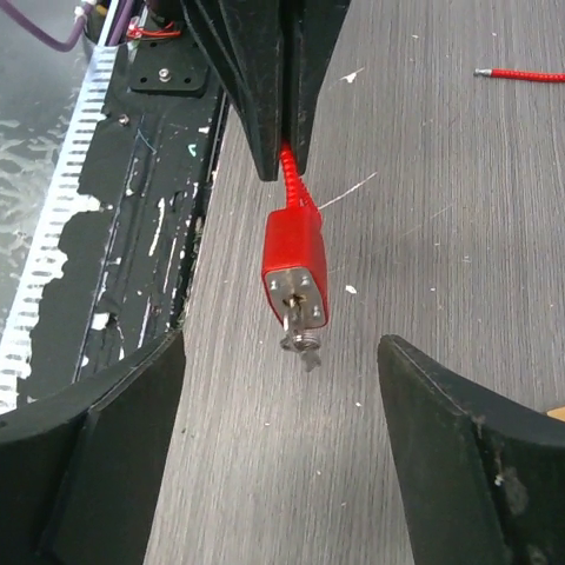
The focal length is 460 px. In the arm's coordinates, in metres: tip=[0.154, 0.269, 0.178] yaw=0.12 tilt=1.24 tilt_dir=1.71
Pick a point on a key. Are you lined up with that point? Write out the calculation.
Key: at (298, 336)
Where the gripper would land, going straight down: (280, 343)
Offset right in the image ~ 0.006 m
Offset up in the image ~ 0.002 m
Image right, in the arm's axes = (cos(yaw), sin(yaw)) = (cos(0.12), sin(0.12)) = (0.993, 0.120)
Image up, in the arm's axes = (-sin(yaw), cos(yaw)) = (-0.120, 0.993)
Move = offset right * image right + offset up * image up = 0.006 * (0.993, 0.120) + 0.002 * (-0.120, 0.993) = (0.006, 0.003) m
New position = tip + move = (0.154, 0.269) + (0.006, 0.003) = (0.160, 0.272) m
Length of the move = sqrt(0.006**2 + 0.003**2) = 0.007 m
Lined up (within 0.02 m)? 0.007 < 0.02, so yes
